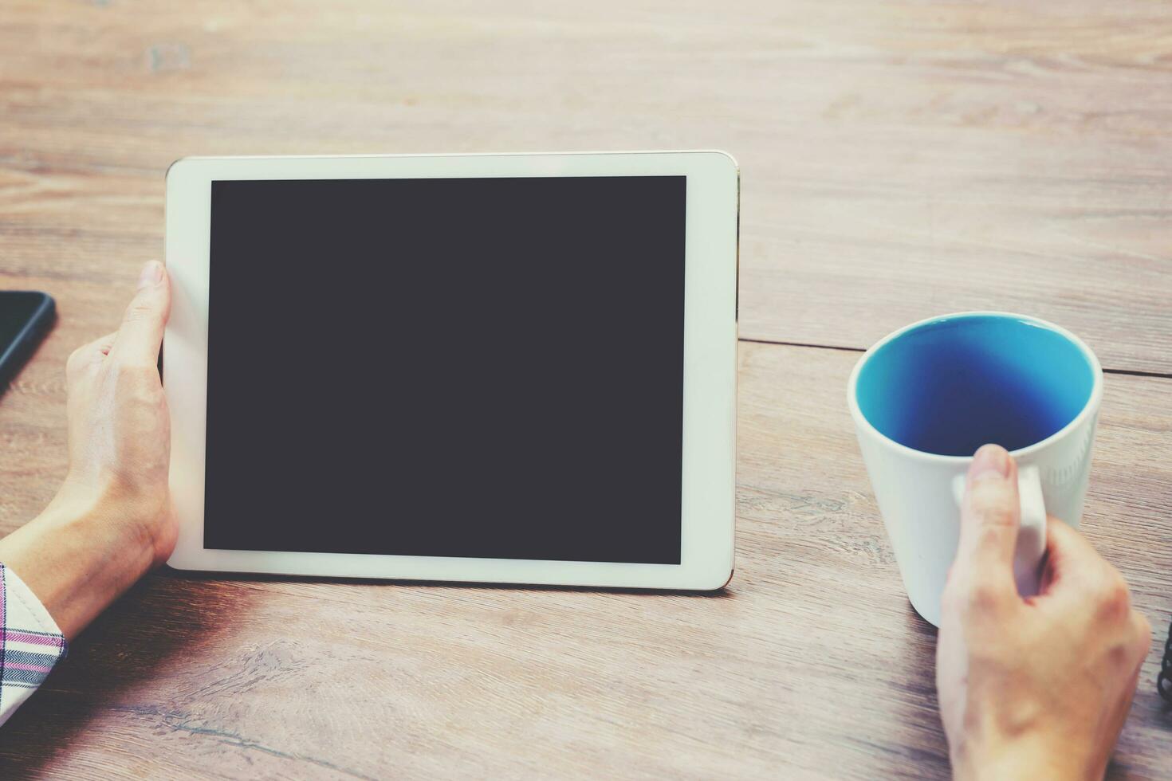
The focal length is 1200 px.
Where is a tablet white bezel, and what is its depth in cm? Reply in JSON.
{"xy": [698, 366], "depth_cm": 50.3}
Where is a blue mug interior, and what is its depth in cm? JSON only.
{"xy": [975, 383], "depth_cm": 45.5}
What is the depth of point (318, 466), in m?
0.52
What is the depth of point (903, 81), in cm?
61.9
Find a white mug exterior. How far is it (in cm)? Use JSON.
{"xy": [935, 476], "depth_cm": 40.3}
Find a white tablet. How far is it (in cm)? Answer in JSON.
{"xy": [454, 368], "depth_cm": 51.0}
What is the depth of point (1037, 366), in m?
0.44
